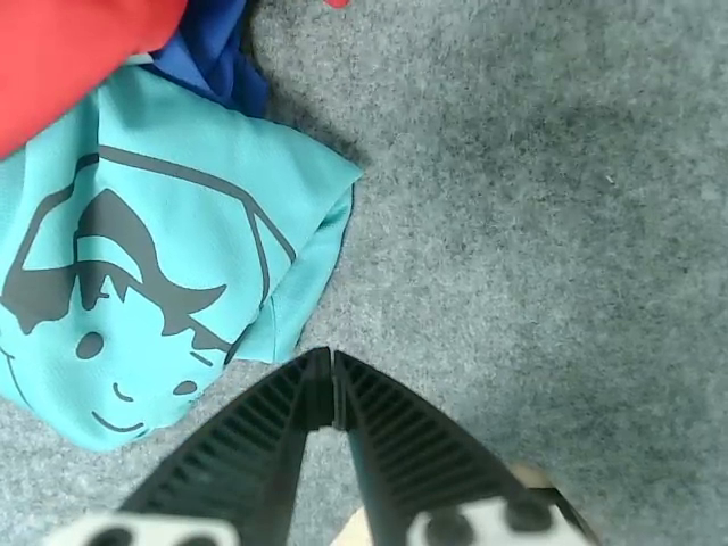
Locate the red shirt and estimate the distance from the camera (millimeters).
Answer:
(68, 47), 150 millimeters

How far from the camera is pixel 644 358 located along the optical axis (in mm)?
227

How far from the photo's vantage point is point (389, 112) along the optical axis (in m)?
0.217

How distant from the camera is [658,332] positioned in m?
0.225

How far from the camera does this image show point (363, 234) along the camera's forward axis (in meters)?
0.226

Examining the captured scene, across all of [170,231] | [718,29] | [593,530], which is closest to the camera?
[170,231]

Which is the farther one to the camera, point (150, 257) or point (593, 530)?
point (593, 530)

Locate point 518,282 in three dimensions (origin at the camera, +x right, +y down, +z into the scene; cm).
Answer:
(6.8, 0.4, 22.5)

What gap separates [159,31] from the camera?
0.513 ft

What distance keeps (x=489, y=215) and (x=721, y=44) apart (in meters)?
0.111

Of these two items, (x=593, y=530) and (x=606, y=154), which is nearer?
(x=606, y=154)

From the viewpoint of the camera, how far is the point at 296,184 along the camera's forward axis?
0.192m

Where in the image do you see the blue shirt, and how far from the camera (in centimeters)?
[217, 51], 19.2 centimeters

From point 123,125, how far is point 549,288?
6.99 inches

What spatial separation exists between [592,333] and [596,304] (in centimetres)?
1.3

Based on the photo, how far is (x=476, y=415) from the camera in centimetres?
23.6

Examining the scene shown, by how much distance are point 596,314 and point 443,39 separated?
134 mm

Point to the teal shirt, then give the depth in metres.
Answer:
[149,262], 0.181 metres

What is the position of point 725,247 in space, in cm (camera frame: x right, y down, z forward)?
(15.3, -1.1, 21.7)

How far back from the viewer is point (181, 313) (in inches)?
7.36
